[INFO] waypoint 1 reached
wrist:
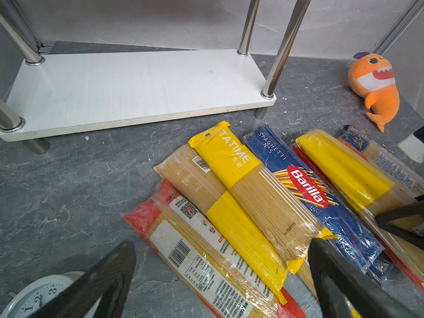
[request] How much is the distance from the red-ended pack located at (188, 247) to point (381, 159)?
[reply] 454 mm
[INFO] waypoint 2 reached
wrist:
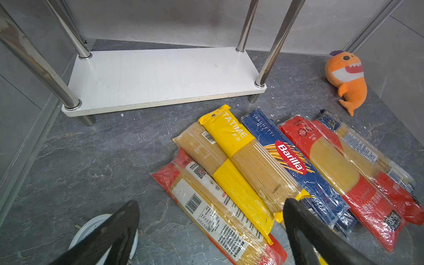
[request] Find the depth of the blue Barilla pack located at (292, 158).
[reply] 326 mm
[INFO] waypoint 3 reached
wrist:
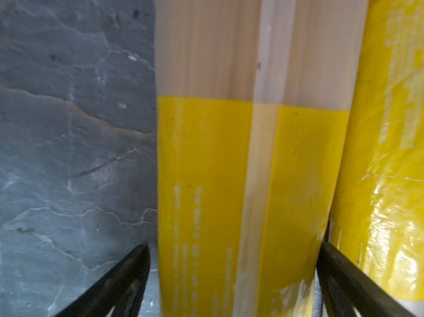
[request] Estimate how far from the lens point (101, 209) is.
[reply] 93 mm
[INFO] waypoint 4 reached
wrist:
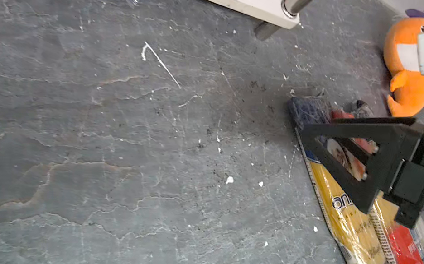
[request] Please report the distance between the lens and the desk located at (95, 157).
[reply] 307 mm
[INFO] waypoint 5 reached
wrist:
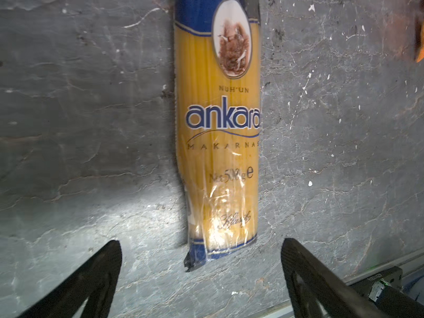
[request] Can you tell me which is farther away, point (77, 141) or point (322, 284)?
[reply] point (77, 141)
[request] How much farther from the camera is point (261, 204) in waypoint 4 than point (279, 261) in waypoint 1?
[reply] 150 mm
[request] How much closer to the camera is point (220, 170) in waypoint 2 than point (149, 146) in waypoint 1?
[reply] 58 mm
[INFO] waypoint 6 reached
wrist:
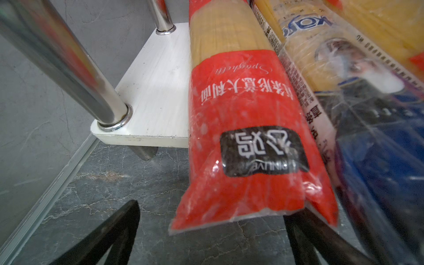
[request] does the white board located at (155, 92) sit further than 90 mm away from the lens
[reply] yes
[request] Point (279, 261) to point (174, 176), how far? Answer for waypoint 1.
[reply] 208 mm
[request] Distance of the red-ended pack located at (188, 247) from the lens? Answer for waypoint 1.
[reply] 263 mm
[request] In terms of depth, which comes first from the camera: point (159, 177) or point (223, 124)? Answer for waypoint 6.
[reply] point (223, 124)
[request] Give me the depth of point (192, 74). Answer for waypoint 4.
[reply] 402 mm
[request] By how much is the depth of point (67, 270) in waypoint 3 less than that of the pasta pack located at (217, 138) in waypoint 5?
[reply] 41 mm
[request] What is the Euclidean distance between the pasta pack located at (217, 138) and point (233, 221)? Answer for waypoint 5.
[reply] 67 mm
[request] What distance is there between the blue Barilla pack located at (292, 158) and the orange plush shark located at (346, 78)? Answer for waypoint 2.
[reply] 437 mm
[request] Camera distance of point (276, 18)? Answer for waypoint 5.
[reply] 191 mm
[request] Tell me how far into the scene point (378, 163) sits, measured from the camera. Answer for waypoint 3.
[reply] 74 mm
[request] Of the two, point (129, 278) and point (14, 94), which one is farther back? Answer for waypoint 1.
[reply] point (14, 94)
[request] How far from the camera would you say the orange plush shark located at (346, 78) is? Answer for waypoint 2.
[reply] 534 mm
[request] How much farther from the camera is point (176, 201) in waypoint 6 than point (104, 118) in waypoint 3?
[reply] 67 mm
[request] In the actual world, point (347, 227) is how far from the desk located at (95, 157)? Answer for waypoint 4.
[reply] 361 mm
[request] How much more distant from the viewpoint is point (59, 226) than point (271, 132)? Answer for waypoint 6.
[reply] 81 mm
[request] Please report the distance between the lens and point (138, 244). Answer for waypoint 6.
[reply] 133 mm
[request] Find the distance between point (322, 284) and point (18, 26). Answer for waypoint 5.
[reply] 206 mm
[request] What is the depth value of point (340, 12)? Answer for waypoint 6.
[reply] 138 mm
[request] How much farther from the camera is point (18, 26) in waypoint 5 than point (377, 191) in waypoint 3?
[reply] 27 mm
